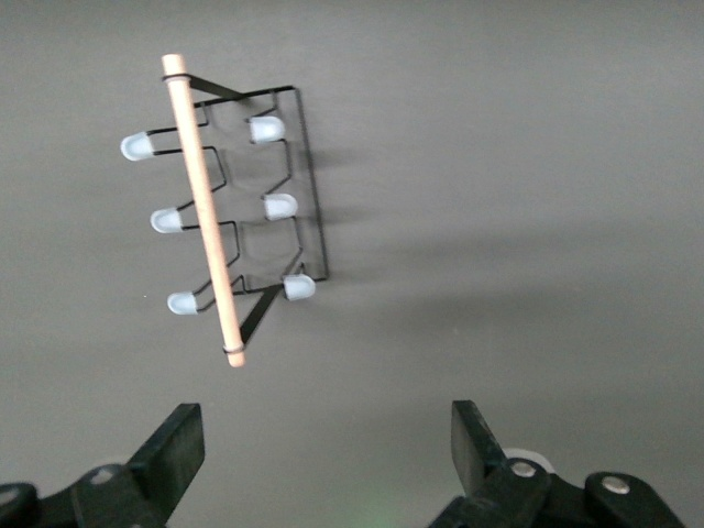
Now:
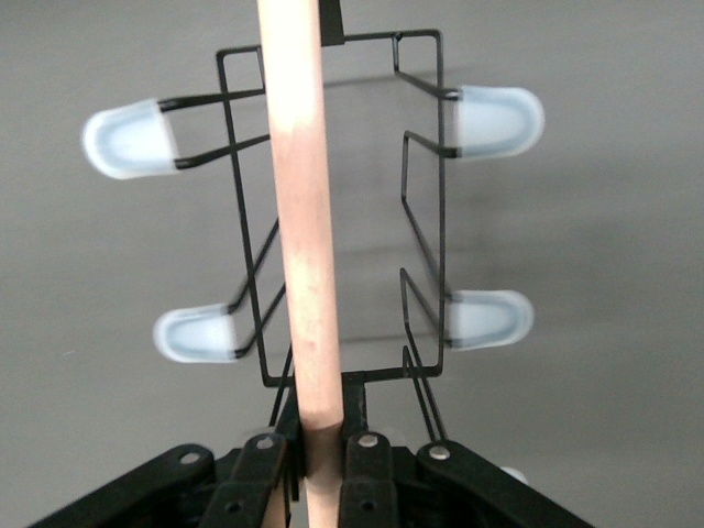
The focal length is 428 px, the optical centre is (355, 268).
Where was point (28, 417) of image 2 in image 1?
[102, 353]
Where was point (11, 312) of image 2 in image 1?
[105, 258]
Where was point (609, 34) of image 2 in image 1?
[589, 72]
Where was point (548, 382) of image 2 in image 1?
[537, 337]
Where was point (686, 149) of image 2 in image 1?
[642, 157]
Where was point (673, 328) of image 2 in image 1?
[633, 296]
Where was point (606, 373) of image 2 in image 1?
[583, 332]
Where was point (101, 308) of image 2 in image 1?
[182, 258]
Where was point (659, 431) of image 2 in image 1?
[622, 383]
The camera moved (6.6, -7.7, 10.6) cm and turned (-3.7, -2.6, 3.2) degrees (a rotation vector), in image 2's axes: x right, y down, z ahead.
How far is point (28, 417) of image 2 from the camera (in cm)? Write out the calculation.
In image 1: (102, 353)
Lens distortion: small
With the camera's turn undone = (102, 353) rotated by (3.7, 2.6, -3.2) degrees = (134, 336)
Parallax in x = 134 − 28 = 106 px
Pixels from centre = 134 − 355 = -221 px
Depth = (focal length × move right − pixels from centre × move ahead) ÷ parallax = (428 × 6.6 − (-221) × 10.6) ÷ 106 = (2824.8 − (-2342.6)) ÷ 106 = 5167.4 ÷ 106 = 48.7 cm
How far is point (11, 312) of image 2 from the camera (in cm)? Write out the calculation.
In image 1: (105, 258)
Lens distortion: small
With the camera's turn undone = (105, 258) rotated by (3.7, 2.6, -3.2) degrees = (129, 244)
Parallax in x = 129 − 11 = 118 px
Pixels from centre = 129 − 355 = -226 px
Depth = (focal length × move right − pixels from centre × move ahead) ÷ parallax = (428 × 6.6 − (-226) × 10.6) ÷ 118 = (2824.8 − (-2395.6)) ÷ 118 = 5220.4 ÷ 118 = 44.2 cm
